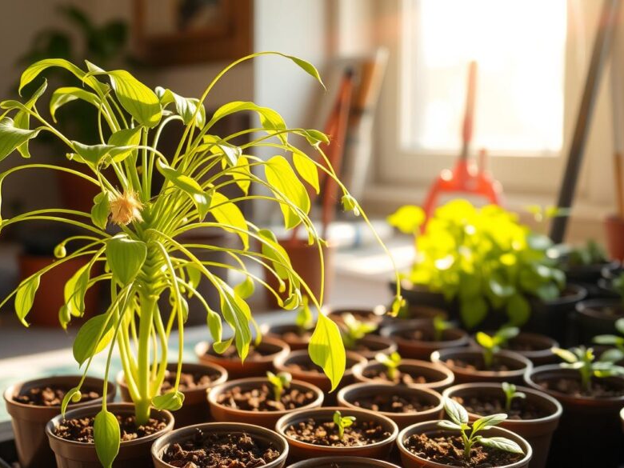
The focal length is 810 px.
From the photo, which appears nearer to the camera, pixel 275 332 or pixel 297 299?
pixel 297 299

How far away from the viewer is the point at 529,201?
2.06 meters

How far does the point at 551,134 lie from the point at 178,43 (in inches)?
53.7

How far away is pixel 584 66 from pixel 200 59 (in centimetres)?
132

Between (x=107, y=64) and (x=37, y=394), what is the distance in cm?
235

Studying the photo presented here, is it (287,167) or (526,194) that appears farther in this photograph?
(526,194)

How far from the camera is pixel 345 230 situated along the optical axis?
82.4 inches

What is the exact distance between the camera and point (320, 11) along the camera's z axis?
2485 millimetres

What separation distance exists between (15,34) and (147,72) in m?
0.60

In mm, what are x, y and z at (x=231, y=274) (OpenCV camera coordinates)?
(-170, 86, 1697)

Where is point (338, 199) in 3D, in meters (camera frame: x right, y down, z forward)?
(0.07, -0.09, 2.08)

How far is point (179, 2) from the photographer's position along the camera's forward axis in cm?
274

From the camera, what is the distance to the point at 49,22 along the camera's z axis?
3.23 meters

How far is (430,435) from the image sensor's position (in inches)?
26.9

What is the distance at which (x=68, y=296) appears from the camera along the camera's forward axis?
73 centimetres

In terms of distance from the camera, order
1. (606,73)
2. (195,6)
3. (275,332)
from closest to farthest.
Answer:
(275,332) < (606,73) < (195,6)

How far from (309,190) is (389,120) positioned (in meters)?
0.68

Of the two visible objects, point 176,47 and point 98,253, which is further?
point 176,47

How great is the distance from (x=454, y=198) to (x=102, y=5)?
1.74 m

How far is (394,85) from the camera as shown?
248 centimetres

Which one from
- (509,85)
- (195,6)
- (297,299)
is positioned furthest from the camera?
(195,6)

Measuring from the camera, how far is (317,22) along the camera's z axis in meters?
2.48

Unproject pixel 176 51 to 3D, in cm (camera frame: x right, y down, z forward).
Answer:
(-48, -65, 284)
